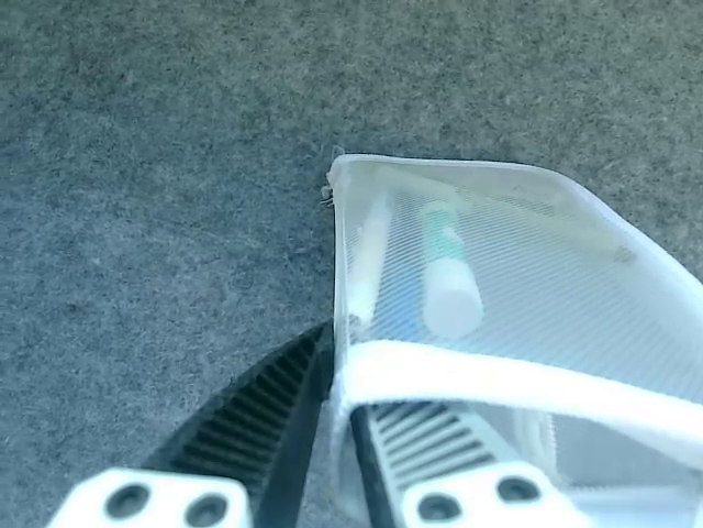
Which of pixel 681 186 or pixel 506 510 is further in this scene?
pixel 681 186

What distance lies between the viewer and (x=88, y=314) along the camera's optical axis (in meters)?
0.258

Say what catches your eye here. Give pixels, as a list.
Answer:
- pouch (515, 259)

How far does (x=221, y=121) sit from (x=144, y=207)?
0.061 m

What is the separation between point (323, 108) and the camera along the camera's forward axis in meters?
0.270

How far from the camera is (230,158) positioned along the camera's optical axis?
26.6cm

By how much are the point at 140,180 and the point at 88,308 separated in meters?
0.071

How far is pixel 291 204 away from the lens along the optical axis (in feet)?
0.874

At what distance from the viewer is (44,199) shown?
25.9cm

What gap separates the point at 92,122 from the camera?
263mm

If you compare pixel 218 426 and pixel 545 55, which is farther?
pixel 545 55

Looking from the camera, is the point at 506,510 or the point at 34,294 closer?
the point at 506,510

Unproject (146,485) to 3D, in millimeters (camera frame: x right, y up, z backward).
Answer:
(-30, -32, -72)

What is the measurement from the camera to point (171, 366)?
25.9 cm

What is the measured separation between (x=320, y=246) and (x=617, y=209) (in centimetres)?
16.5

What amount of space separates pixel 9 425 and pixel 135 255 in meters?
0.106

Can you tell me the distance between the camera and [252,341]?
10.30 inches

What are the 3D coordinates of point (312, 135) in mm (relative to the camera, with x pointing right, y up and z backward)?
(-22, 71, -269)
